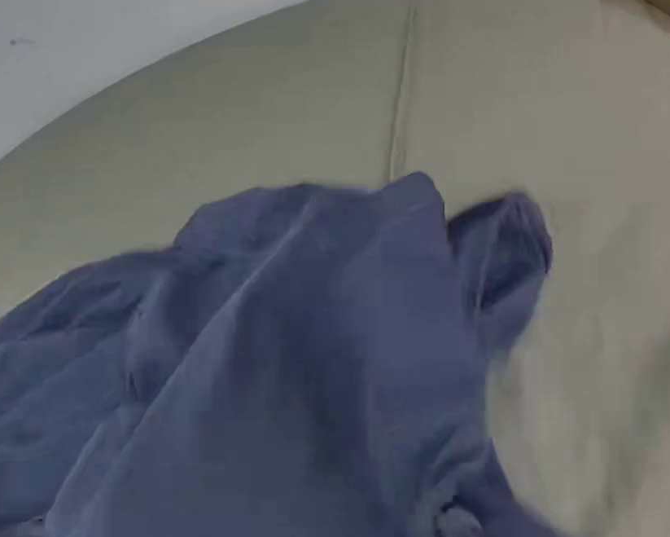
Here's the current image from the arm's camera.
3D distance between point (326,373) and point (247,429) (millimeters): 42
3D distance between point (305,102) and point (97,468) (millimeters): 326
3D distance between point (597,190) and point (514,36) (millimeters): 248
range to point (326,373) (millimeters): 187
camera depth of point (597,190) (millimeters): 241
